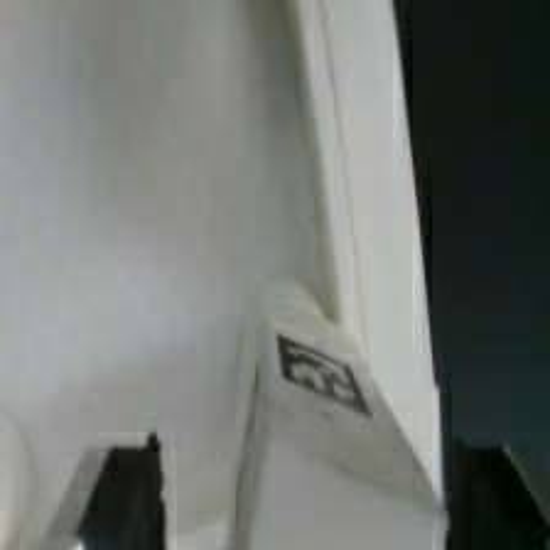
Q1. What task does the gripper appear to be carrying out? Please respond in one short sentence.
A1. The gripper appears to be approaching or lining up with a pale object that protrudes from a white surface.

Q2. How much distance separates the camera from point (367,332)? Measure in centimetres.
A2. 12.5 cm

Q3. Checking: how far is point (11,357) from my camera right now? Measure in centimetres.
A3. 14.3 cm

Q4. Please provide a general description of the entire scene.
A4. The photo shows a close view of a plain white or light grey surface with a raised pale edge, beyond which the right side of the view is very dark. A pale object bearing a black-and-white patterned marker protrudes near the bottom of the view. Dark gripper fingers are visible at the lower left and lower right.

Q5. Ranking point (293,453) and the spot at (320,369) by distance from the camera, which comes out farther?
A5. the spot at (320,369)

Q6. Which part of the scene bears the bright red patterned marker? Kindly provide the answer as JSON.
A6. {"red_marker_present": false, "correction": "The patterned marker is black and white, not red.", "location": "on the pale protruding object between the gripper fingers"}

